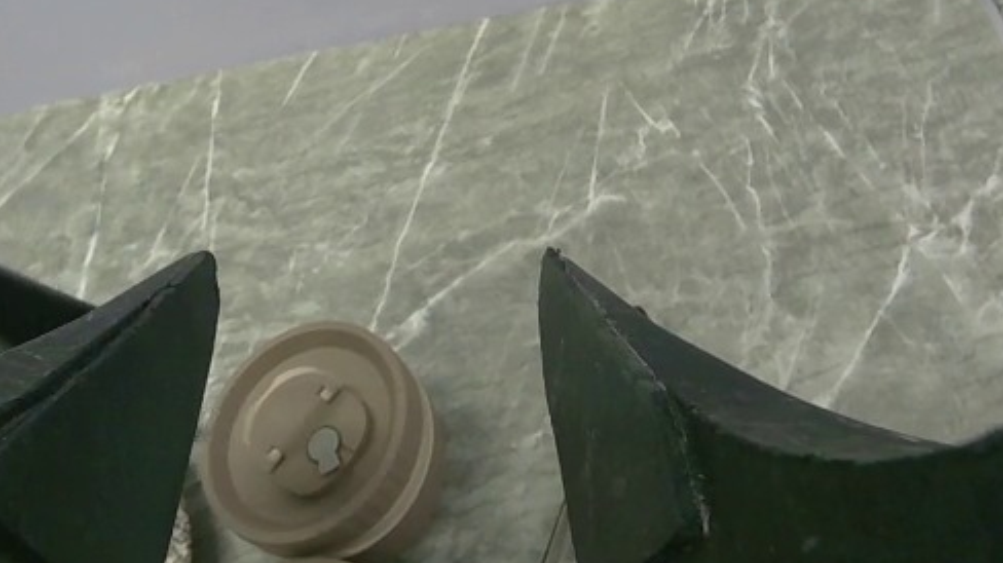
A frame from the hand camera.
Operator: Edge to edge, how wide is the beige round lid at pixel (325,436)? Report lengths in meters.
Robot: roughly 0.121 m
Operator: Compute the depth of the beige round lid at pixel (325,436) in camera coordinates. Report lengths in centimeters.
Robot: Maybe 38.8 cm.
